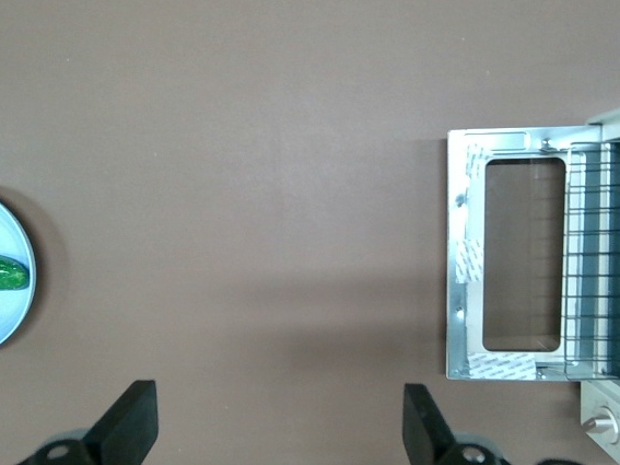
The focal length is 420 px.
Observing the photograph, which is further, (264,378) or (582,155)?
(264,378)

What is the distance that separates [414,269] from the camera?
1.719 feet

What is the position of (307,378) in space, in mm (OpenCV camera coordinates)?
(-3, 188, 540)

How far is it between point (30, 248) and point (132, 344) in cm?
18.0

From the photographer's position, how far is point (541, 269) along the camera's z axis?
51.4 centimetres

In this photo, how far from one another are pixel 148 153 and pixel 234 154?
111mm

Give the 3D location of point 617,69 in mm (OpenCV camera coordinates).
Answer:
(362, -193, 491)

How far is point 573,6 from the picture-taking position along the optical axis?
49.2cm

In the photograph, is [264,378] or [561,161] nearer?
[561,161]

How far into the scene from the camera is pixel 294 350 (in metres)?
0.539

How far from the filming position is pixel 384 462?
0.541 metres

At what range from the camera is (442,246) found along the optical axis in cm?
52.0

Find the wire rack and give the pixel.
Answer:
(587, 264)

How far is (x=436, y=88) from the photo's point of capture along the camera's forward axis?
50.9 cm

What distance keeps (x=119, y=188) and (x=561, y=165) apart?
55.0cm

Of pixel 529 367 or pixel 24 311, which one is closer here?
pixel 529 367

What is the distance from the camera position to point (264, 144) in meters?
0.526

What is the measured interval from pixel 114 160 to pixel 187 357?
0.271 m
